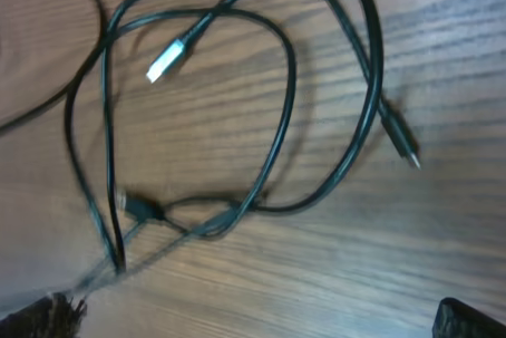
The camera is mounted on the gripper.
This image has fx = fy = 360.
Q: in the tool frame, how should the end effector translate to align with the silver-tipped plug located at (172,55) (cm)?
5.6 cm to the left, 5.0 cm up
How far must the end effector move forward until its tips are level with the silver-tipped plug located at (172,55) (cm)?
approx. 16.8 cm
